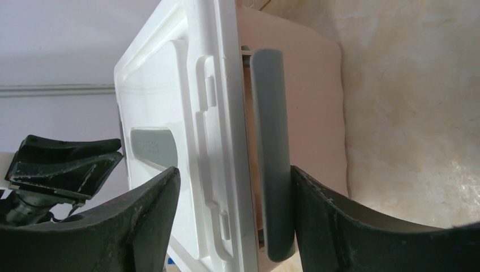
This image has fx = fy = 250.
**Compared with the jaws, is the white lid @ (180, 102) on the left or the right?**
Left

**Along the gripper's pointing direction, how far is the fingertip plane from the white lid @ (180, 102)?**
35 mm

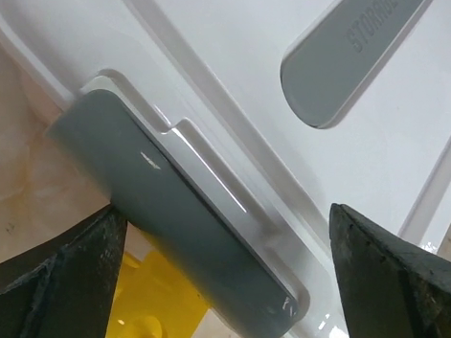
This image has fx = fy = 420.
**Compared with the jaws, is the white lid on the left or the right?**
Left

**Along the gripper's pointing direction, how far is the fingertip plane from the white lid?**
42 mm

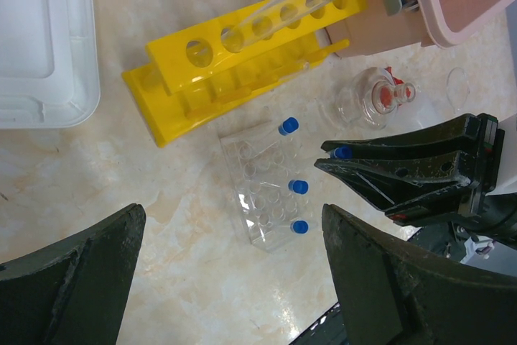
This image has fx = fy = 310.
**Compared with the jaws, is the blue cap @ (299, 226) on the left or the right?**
Right

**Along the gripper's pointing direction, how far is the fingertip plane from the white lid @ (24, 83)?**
136 mm

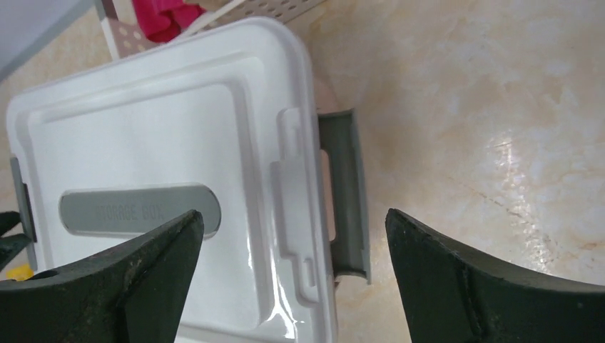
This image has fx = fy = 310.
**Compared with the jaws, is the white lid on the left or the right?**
Left

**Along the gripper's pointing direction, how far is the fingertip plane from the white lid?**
67 mm

